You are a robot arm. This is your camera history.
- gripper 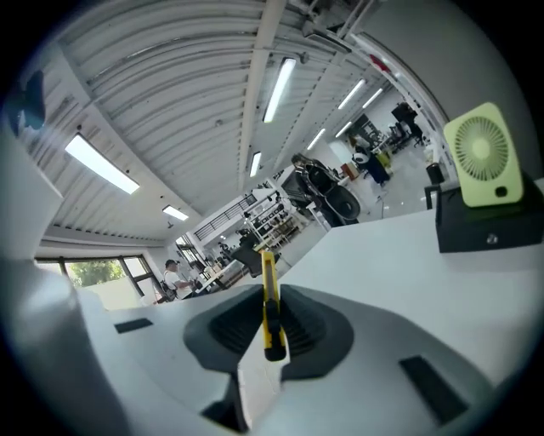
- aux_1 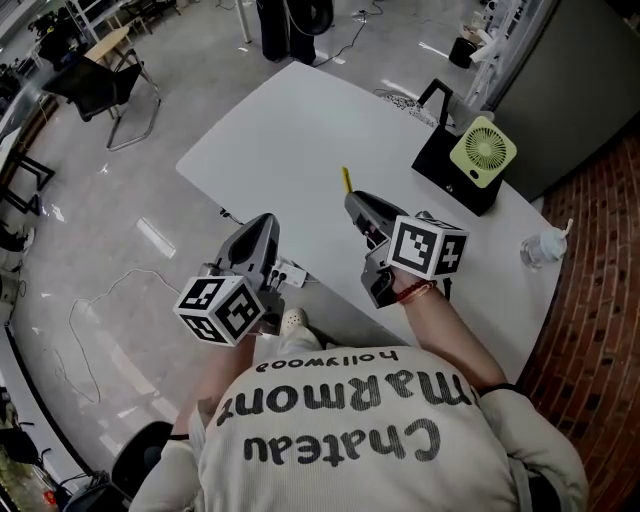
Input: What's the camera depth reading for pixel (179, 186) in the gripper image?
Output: About 265 centimeters
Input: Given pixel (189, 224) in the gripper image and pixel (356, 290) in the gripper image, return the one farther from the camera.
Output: Pixel (189, 224) in the gripper image
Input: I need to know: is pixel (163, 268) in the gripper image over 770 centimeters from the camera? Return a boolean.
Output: False
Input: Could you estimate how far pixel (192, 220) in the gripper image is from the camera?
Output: About 425 centimeters
